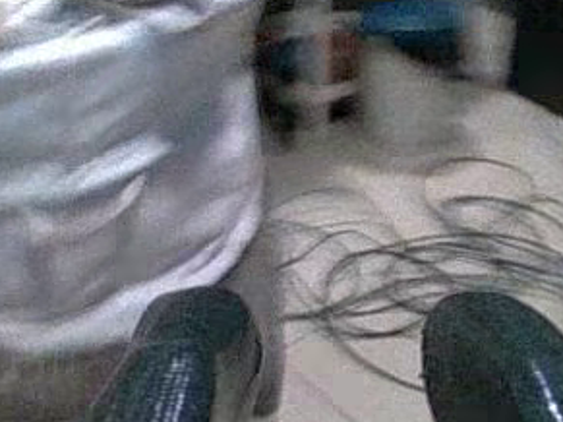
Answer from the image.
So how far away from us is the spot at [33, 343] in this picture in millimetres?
630
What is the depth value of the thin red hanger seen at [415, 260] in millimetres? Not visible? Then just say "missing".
missing
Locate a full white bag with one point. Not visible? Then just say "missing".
[41, 115]
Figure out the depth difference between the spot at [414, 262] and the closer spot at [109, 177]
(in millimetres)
778
